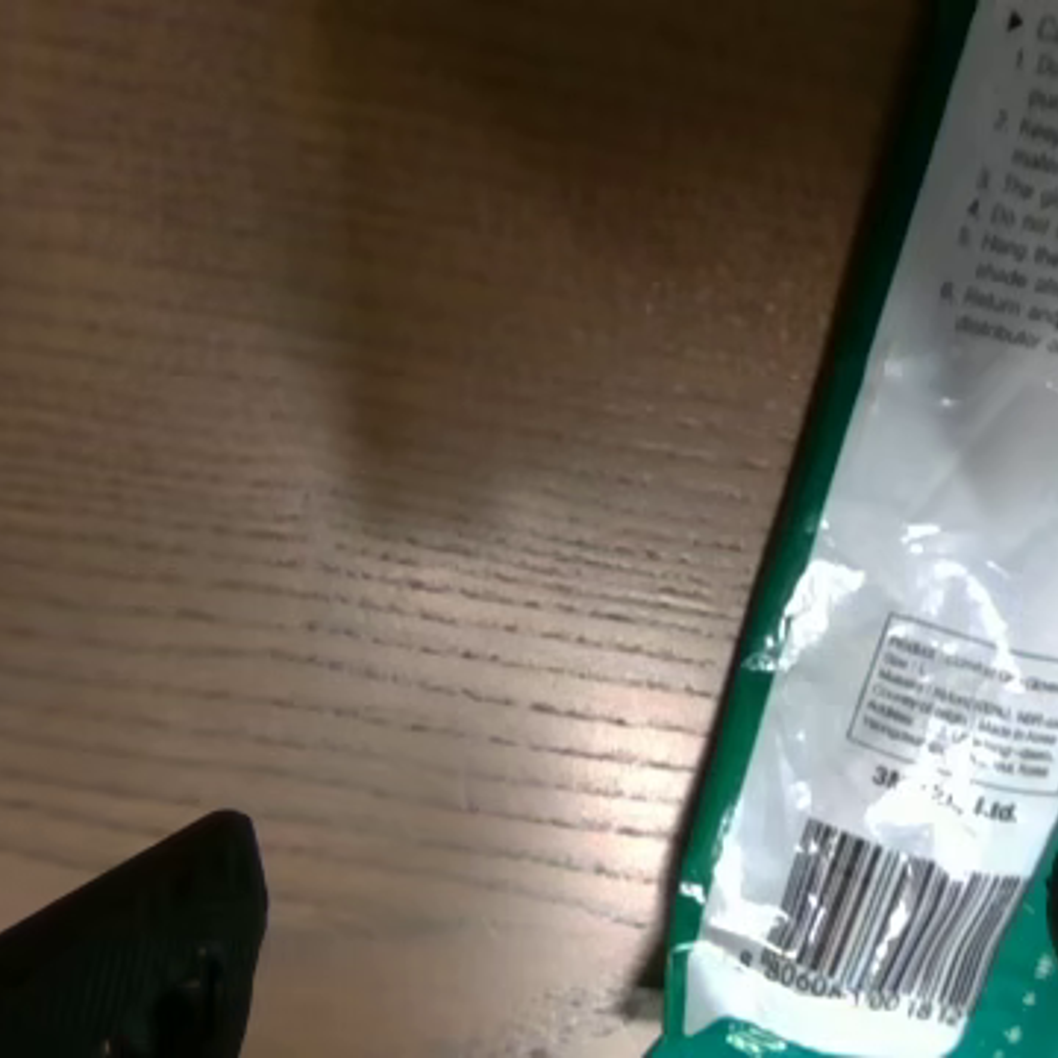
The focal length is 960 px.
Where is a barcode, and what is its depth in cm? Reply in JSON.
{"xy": [891, 927], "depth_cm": 15.8}
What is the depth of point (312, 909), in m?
0.168
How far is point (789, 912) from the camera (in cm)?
15.9
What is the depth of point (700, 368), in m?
0.137
